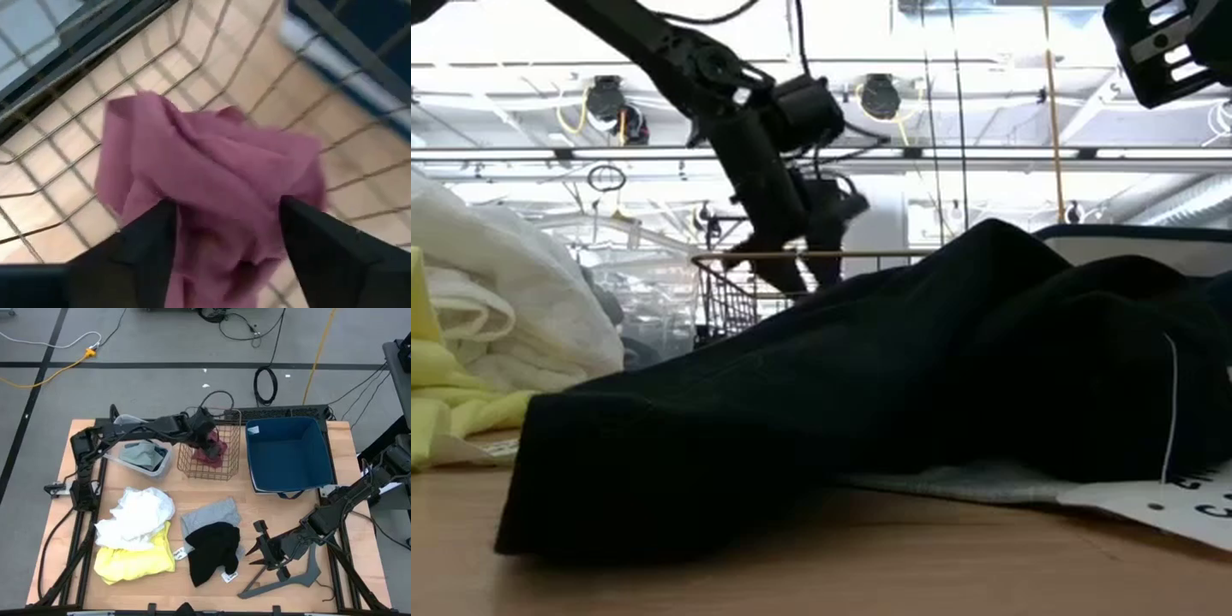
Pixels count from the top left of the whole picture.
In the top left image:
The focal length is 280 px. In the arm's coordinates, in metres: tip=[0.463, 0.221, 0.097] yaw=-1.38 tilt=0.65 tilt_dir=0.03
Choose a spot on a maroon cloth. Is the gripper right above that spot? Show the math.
Maroon cloth: at (212, 185)
Spot straight below the gripper: (226, 205)
Error right in the image ≈ -0.008 m
Error up in the image ≈ 0.005 m
Image right, in the arm's axes = (cos(yaw), sin(yaw)) = (cos(-1.38), sin(-1.38)) = (0.190, -0.982)
Image up, in the arm's axes = (-sin(yaw), cos(yaw)) = (0.982, 0.190)
Move = error right × image right + error up × image up = -0.008 × (0.190, -0.982) + 0.005 × (0.982, 0.190) = (0.003, 0.009) m
Goal = tip + move = (0.463, 0.221) + (0.003, 0.009) = (0.466, 0.230) m
Distance to move = √(0.003² + 0.009²) = 0.009 m
Lined up (within 0.02 m)? 0.009 < 0.02, so yes
